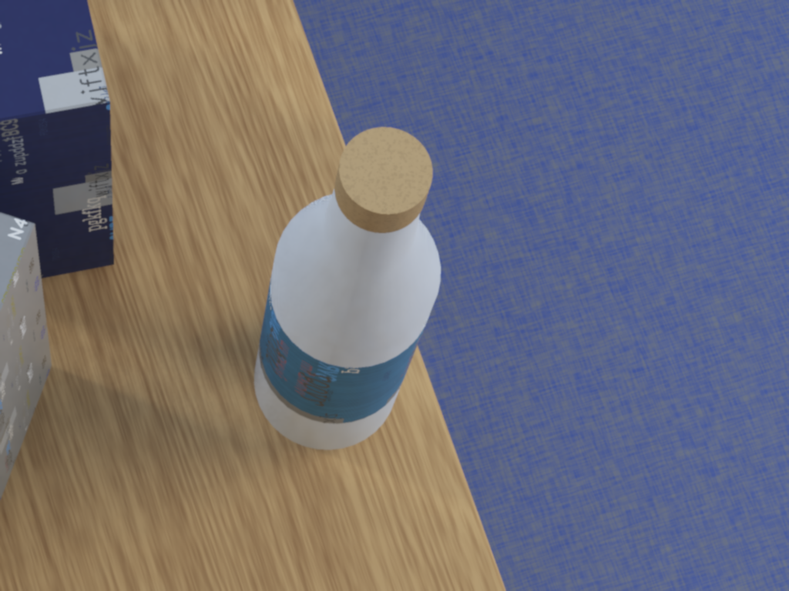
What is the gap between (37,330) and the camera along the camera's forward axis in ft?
2.717

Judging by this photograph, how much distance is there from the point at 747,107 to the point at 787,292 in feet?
0.531

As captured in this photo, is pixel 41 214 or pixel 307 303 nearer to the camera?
pixel 307 303

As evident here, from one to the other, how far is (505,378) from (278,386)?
84.6 cm

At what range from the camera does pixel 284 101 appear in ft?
3.116

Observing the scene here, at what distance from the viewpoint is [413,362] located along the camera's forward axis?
917 mm

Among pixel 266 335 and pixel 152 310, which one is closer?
pixel 266 335

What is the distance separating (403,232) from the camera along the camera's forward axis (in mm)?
712

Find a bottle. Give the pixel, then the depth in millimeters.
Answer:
(349,296), 749 millimeters

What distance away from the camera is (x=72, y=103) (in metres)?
0.756

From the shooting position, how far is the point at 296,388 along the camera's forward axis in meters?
0.836

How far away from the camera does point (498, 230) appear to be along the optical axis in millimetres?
1726

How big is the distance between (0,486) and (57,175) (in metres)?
0.137

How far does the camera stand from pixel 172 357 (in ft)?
2.972

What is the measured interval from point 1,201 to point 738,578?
96.3 centimetres

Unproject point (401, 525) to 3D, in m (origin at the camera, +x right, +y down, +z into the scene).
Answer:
(0.003, 0.095, 0.893)

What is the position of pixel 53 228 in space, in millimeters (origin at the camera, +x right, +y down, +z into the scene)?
(-134, -26, 860)

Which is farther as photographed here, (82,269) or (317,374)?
(82,269)
